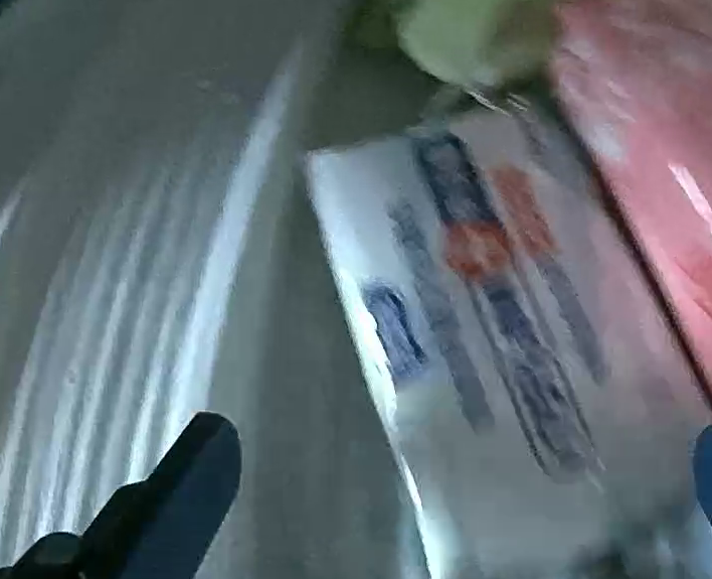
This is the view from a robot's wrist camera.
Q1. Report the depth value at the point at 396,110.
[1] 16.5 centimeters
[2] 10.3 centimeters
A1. 1

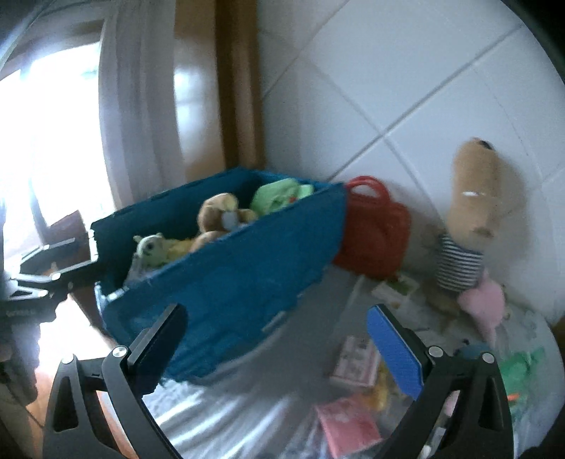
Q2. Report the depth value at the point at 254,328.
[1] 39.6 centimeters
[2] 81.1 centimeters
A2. 1

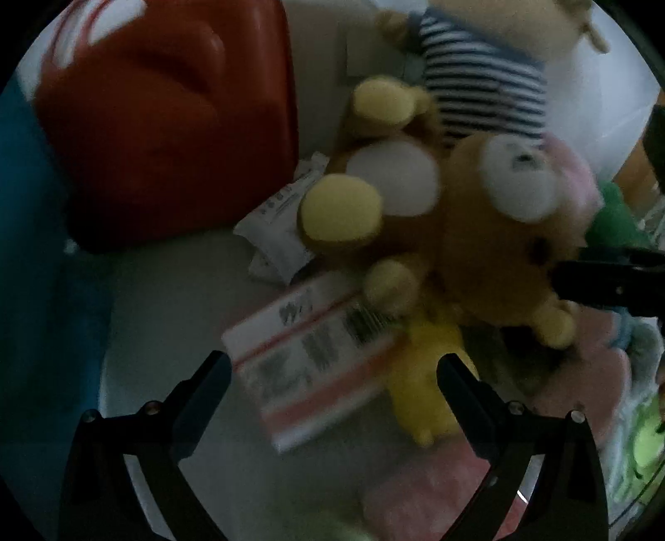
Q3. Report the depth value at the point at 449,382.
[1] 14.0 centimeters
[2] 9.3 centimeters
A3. 2

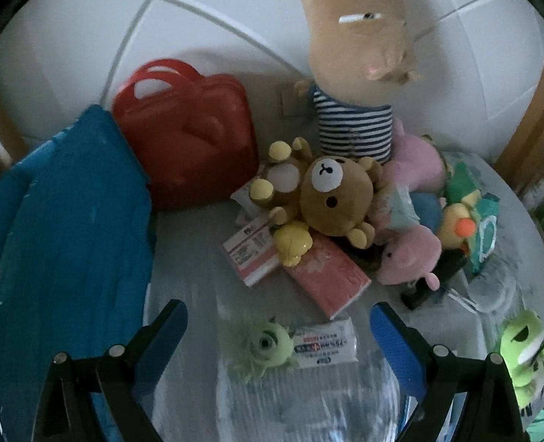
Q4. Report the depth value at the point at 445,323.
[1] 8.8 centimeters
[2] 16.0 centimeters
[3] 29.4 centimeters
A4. 3

